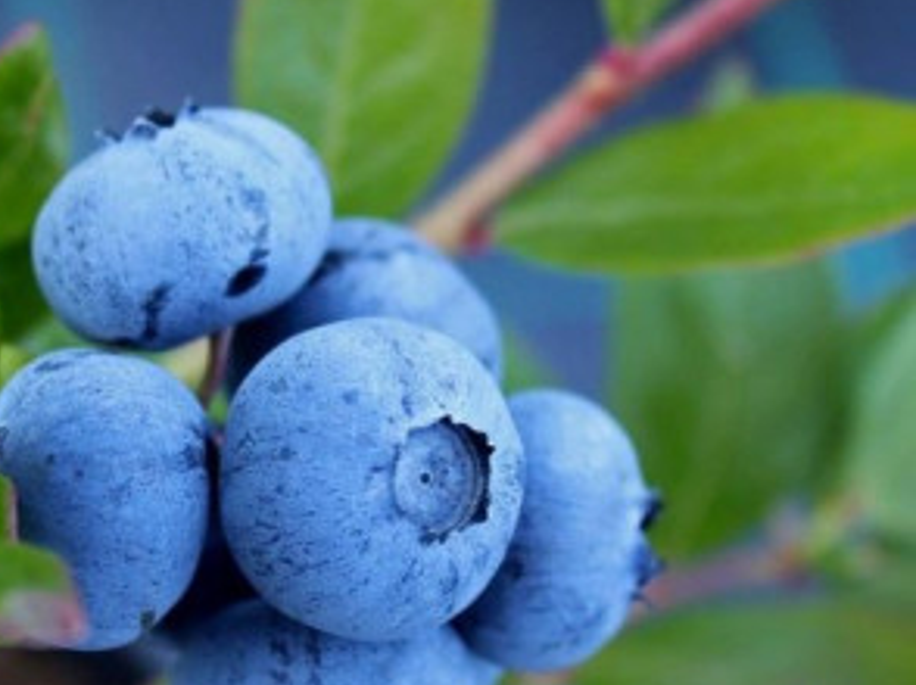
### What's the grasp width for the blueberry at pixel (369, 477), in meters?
0.016 m wide.

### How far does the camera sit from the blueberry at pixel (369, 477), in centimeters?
Close to 13.0 cm.

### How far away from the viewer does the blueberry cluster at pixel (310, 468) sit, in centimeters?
Around 13.0 cm.

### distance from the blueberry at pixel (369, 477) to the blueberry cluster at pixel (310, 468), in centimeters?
Around 0.3 cm, point to point.

